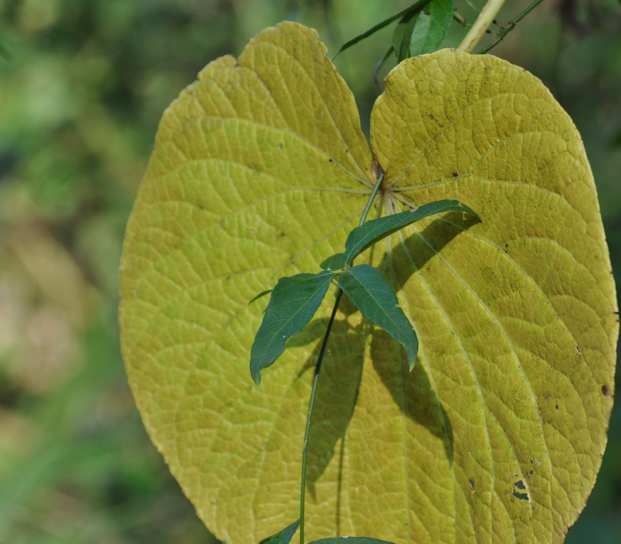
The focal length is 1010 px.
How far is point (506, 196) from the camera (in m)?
0.303
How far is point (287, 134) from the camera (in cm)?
35.1
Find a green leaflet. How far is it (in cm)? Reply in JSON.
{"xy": [393, 225], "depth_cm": 29.5}
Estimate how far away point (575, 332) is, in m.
0.290
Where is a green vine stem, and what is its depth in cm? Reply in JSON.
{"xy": [318, 369], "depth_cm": 30.8}
